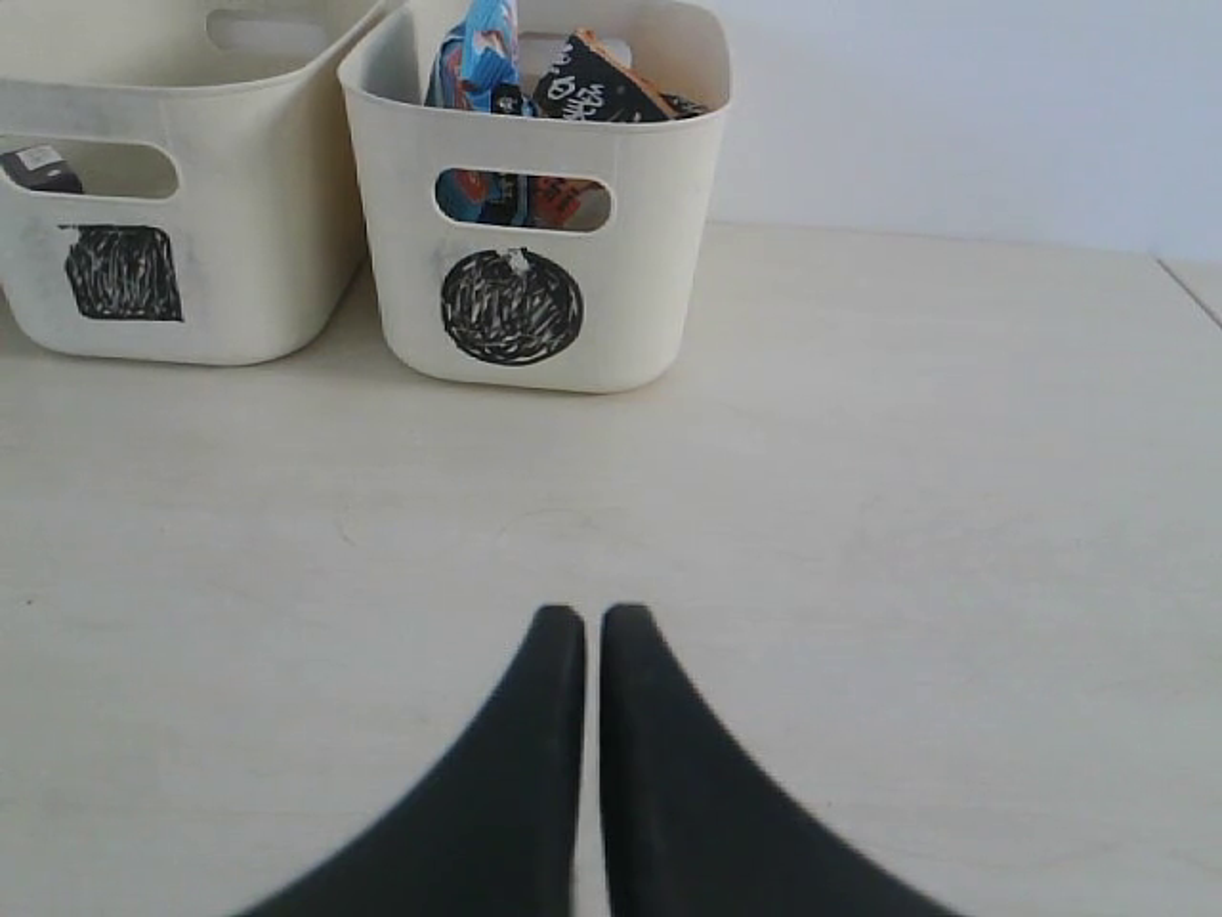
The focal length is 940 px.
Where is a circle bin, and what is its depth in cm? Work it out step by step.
Pixel: (617, 281)
Endpoints: (363, 196), (709, 196)
Apparent size = 709 − 363 = 346 px
Actual size ≈ 15.7 cm
Distance from the camera = focal length × actual size / apparent size = 940 × 15.7 / 346 = 42.7 cm
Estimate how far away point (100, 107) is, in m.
0.396
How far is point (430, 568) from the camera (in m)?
0.374
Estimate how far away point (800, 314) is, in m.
0.562
